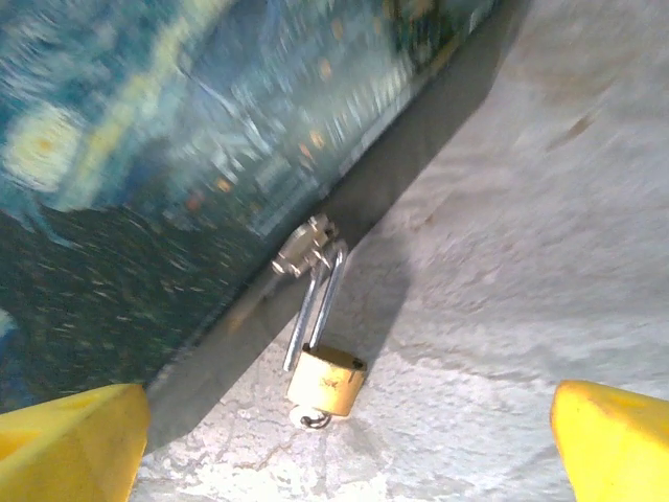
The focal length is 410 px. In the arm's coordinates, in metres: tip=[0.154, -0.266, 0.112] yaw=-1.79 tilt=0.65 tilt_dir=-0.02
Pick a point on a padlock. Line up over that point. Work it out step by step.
Padlock: at (326, 382)
Spot straight below the gripper: (378, 366)
Offset right in the picture: about -0.021 m
Offset up in the picture: about -0.006 m
Picture right, in the arm's axes = (cos(yaw), sin(yaw)) = (cos(-1.79), sin(-1.79)) = (-0.217, -0.976)
Picture up, in the arm's axes = (-sin(yaw), cos(yaw)) = (0.976, -0.217)
Move = offset right * picture right + offset up * picture up = -0.021 * (-0.217, -0.976) + (-0.006) * (0.976, -0.217) = (-0.001, 0.022) m
Target = tip + move = (0.154, -0.266) + (-0.001, 0.022) = (0.153, -0.244) m
Distance to move = sqrt((-0.001)^2 + 0.022^2) = 0.022 m
Already lined up (within 0.02 m)? 0.022 >= 0.02, so no
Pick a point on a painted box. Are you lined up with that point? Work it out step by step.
Painted box: at (125, 157)
Spot straight below the gripper: (378, 366)
Offset right in the picture: about -0.075 m
Offset up in the picture: about 0.073 m
Picture right, in the arm's axes = (cos(yaw), sin(yaw)) = (cos(-1.79), sin(-1.79)) = (-0.217, -0.976)
Picture up, in the arm's axes = (-sin(yaw), cos(yaw)) = (0.976, -0.217)
Move = offset right * picture right + offset up * picture up = -0.075 * (-0.217, -0.976) + 0.073 * (0.976, -0.217) = (0.088, 0.057) m
Target = tip + move = (0.154, -0.266) + (0.088, 0.057) = (0.242, -0.209) m
Distance to move = sqrt(0.088^2 + 0.057^2) = 0.105 m
Lined up (within 0.02 m)? 0.105 >= 0.02, so no
